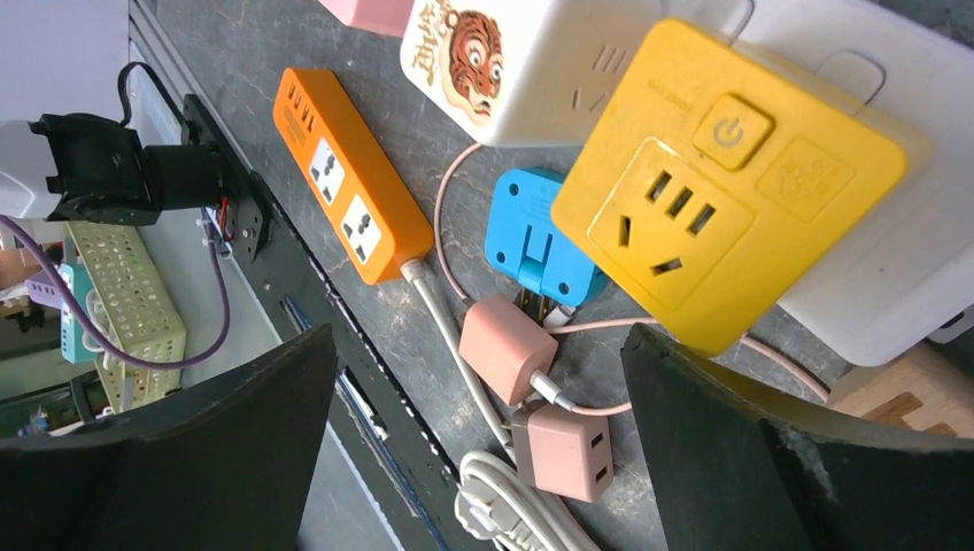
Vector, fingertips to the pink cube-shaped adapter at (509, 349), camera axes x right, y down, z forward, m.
0.013, 0.018, 0.089

